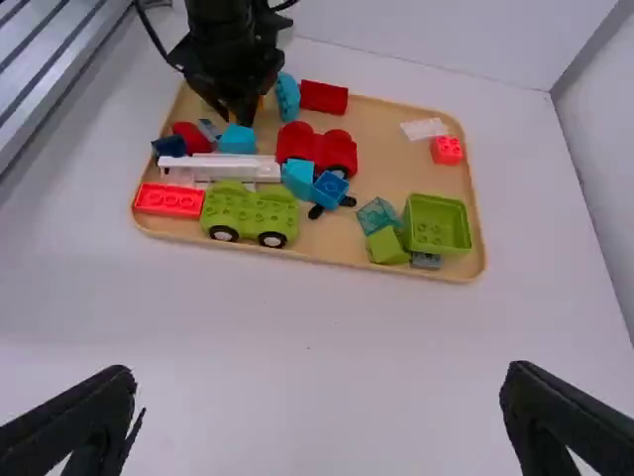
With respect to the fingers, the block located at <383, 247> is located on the right.
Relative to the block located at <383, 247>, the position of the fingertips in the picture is lower.
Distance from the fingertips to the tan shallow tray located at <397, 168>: 426 millimeters.
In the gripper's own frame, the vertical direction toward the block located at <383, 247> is down.
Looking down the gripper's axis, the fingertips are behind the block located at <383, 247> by 285 millimeters.
